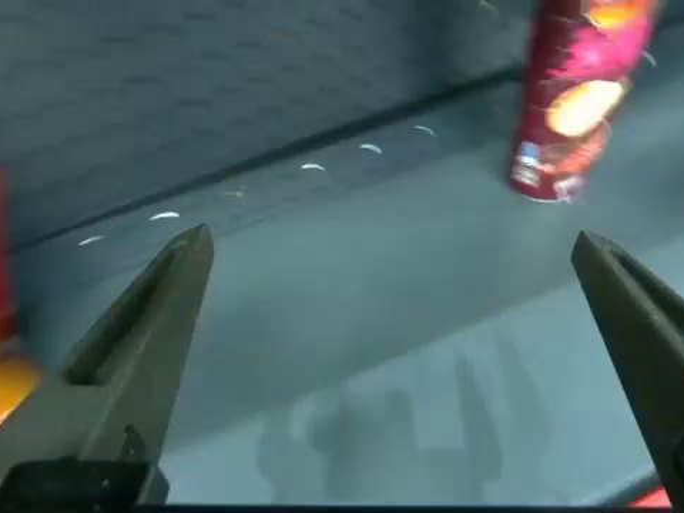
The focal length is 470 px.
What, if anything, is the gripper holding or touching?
The gripper does not appear to be holding anything, as its fingers are open with nothing between them.

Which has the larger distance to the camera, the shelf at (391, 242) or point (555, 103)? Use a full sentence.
Checking the shelf at (391, 242) against point (555, 103), the farther from the camera turns out to be the shelf at (391, 242).

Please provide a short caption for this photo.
A wrist-mounted camera looks between two gripper fingers at a grey shelf-like surface with a dark red, cylindrical container standing near the back.

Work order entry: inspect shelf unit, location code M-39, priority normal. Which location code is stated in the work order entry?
M-39

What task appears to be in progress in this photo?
The gripper appears to be working at a shelf, possibly to pick up or place an item, although the exact task is not certain.

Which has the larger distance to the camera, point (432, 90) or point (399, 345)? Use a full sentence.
Between point (432, 90) and point (399, 345), the more distant from the lens is point (432, 90).

